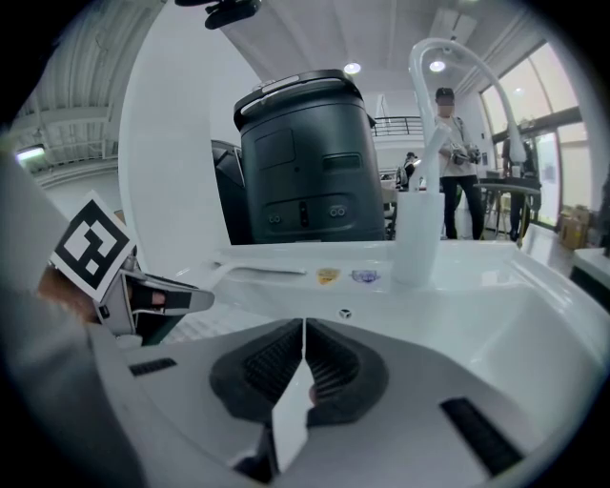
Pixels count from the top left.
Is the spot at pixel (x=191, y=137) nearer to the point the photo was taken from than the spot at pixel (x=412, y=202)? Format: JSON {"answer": false}
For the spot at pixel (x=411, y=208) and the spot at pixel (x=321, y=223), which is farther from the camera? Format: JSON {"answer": "spot at pixel (x=321, y=223)"}
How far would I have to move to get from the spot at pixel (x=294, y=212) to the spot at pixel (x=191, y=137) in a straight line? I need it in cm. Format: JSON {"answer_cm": 38.9}
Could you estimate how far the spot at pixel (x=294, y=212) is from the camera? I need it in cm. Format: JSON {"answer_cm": 49.4}
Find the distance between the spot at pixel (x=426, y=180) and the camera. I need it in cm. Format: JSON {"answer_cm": 11.7}
